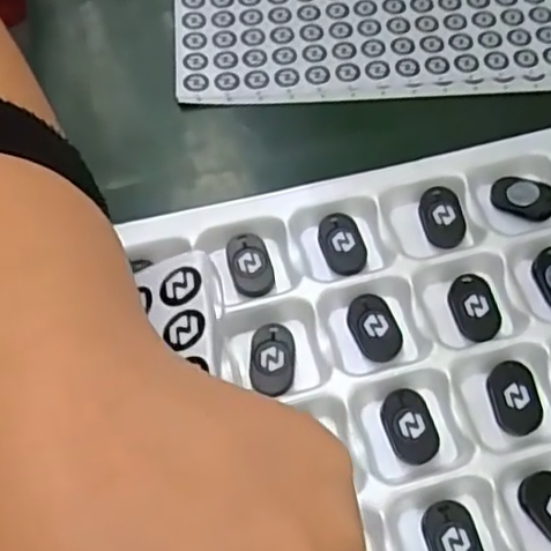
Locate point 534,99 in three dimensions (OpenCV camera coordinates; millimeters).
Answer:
(140, -95, 389)

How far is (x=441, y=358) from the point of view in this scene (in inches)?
11.15

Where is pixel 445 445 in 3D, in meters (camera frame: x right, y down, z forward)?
(0.066, 0.065, 0.273)

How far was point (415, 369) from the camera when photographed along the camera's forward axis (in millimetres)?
283

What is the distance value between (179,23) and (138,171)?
0.108 m

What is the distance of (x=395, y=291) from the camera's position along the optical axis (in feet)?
1.010

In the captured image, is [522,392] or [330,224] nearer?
[522,392]

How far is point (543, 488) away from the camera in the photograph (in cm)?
25.7

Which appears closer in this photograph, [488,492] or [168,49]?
[488,492]

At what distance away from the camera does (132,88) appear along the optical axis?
1.341ft

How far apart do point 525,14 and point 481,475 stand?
0.923 ft

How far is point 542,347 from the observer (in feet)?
0.933

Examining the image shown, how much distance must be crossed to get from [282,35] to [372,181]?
0.131m

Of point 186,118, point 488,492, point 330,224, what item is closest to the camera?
point 488,492

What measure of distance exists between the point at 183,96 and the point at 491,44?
6.85 inches

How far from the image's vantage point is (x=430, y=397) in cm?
28.3

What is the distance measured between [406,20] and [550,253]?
181 millimetres

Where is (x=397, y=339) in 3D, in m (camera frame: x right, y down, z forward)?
(0.051, 0.026, 0.295)

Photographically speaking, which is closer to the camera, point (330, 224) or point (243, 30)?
point (330, 224)

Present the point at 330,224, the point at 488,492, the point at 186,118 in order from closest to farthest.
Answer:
the point at 488,492
the point at 330,224
the point at 186,118

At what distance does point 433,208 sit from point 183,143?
0.137m

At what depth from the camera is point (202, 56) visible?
41.2cm

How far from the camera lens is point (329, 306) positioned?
30.5cm
